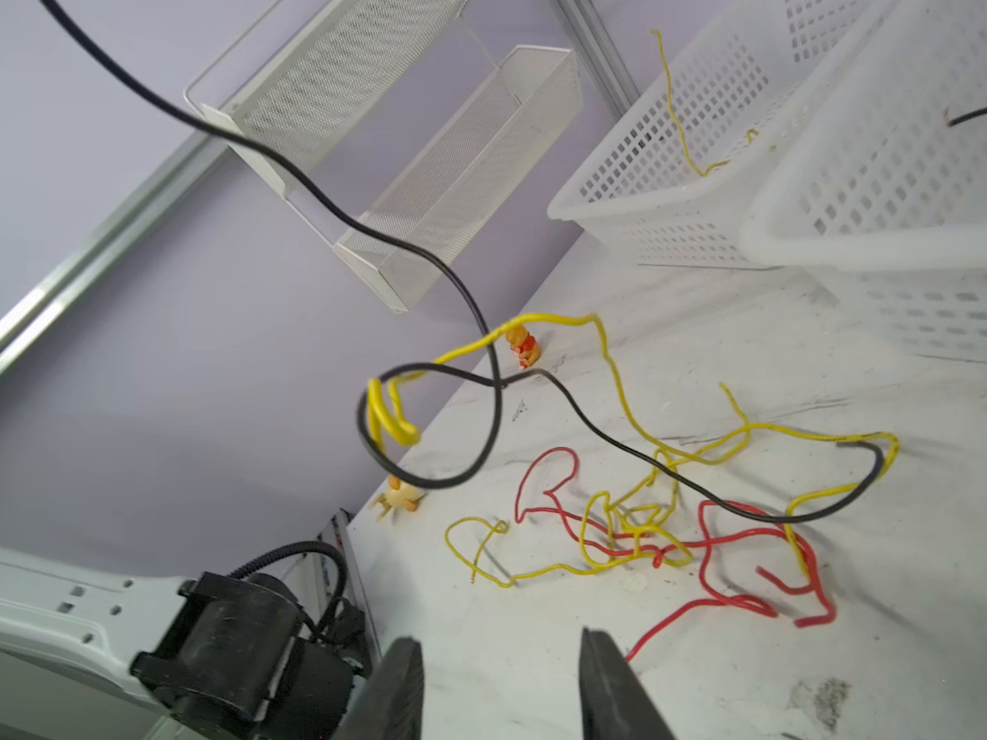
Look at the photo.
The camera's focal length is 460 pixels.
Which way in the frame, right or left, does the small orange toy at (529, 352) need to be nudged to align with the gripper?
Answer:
left
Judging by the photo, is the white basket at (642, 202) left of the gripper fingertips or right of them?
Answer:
right
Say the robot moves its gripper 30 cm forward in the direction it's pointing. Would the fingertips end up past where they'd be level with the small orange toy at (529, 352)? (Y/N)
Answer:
N.
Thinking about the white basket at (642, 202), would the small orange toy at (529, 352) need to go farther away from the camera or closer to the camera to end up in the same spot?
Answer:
closer
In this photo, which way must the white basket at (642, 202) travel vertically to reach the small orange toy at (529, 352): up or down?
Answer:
down
